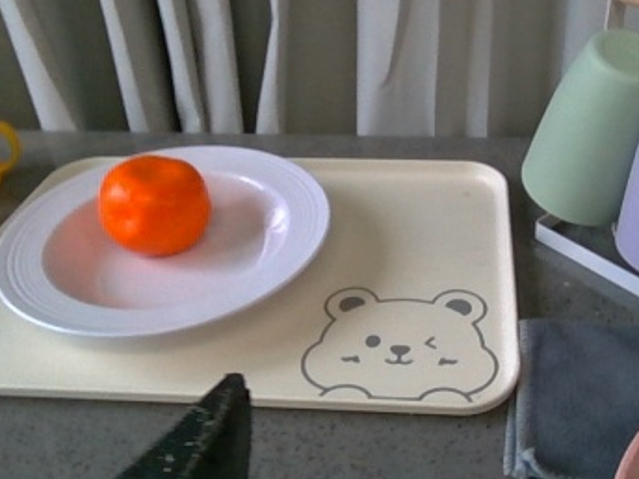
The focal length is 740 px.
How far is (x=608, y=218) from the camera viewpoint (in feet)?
1.451

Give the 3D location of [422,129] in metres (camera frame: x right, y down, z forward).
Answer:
(0.096, -0.102, 0.677)

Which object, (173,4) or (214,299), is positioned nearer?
(214,299)

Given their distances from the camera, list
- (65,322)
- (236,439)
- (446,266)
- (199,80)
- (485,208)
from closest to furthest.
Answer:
1. (236,439)
2. (65,322)
3. (446,266)
4. (485,208)
5. (199,80)

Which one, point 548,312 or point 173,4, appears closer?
point 548,312

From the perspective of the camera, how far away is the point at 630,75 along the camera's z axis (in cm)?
38.6

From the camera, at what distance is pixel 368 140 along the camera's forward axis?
684 millimetres

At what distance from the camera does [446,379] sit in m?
0.416

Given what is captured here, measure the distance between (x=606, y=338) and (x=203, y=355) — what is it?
0.240m

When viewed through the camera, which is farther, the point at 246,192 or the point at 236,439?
the point at 246,192

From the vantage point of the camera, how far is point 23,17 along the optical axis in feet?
2.237

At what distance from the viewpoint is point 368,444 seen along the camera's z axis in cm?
38.6

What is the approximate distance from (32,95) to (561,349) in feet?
1.863

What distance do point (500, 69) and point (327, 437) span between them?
1.261ft

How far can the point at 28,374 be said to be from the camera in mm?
467

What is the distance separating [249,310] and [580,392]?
216 millimetres

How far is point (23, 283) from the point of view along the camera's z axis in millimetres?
485

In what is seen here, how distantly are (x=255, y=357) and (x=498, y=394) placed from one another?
147 millimetres

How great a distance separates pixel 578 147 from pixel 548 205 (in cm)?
4.9

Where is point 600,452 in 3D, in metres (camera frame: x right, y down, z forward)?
(0.139, 0.106, 0.353)

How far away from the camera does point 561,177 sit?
1.444 ft

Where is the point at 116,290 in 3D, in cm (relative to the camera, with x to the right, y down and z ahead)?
(-13.6, 3.5, 52.1)

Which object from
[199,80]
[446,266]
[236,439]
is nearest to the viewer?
[236,439]
